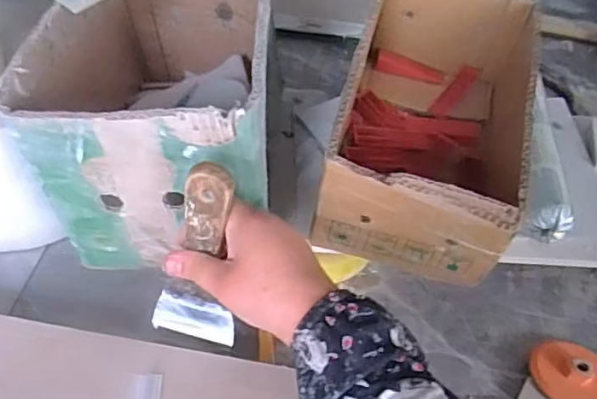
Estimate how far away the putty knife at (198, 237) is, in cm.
44.6
